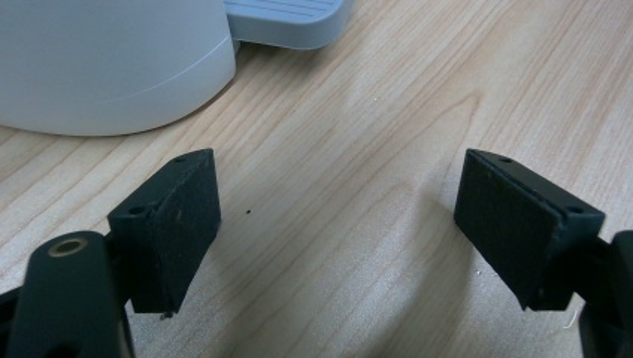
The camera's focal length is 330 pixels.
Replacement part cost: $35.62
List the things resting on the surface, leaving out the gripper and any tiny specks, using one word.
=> Appliance
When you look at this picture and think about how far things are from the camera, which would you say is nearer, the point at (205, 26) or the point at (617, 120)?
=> The point at (205, 26), I think.
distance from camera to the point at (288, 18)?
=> It's roughly 9.8 centimetres from the lens.
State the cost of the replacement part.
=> $35.62
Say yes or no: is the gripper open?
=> Yes, its two fingers are spread apart.
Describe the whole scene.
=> Two dark gripper fingers reach in from the left and right over a light surface with a wood-grain pattern. At the top left is part of a smooth, pale grey object with a rounded base, and a blue-grey ridged piece sticks out beside it. The space between the fingers is empty apart from a few tiny specks.
